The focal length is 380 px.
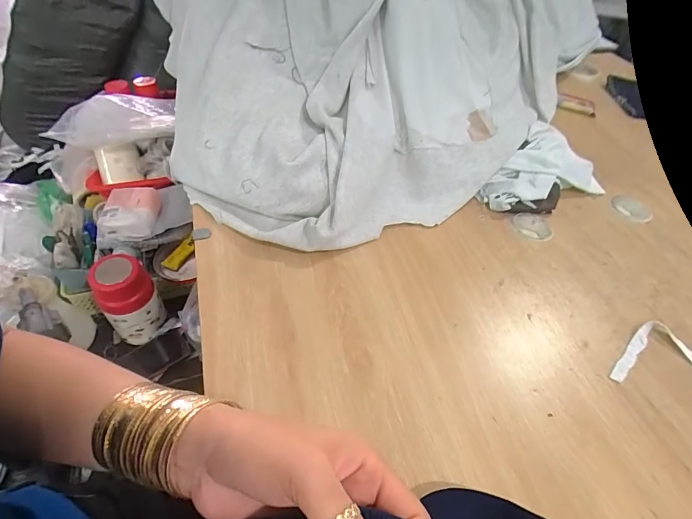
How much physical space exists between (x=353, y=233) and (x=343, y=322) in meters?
0.133

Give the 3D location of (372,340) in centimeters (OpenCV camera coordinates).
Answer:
(3.1, 9.5, 44.7)

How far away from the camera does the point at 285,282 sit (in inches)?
19.51

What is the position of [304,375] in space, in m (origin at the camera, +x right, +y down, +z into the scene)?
(-0.045, 0.127, 0.418)

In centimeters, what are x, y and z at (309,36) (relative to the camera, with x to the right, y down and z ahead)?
(-5.8, -35.2, 60.6)

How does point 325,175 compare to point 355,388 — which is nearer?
point 355,388

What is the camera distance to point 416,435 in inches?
15.06

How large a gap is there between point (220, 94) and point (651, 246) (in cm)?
70.9

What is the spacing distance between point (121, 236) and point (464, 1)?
2.556 ft

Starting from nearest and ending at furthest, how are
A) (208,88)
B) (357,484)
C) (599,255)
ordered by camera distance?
1. (357,484)
2. (599,255)
3. (208,88)

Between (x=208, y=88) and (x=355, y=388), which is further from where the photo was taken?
(x=208, y=88)

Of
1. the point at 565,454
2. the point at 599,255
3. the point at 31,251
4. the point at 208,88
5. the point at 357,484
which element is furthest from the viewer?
the point at 31,251

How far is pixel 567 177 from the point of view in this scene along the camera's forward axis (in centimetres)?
63.7

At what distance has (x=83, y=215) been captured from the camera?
0.852 metres

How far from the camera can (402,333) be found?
45.4cm

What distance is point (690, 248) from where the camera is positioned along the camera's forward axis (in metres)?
0.585

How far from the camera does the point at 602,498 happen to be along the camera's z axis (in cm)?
35.1

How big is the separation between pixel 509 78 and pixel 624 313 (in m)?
0.459

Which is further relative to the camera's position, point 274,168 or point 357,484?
point 274,168

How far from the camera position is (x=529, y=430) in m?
0.390

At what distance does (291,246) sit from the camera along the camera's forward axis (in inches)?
20.30

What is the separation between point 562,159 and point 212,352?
0.625 metres

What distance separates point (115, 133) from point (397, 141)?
665mm
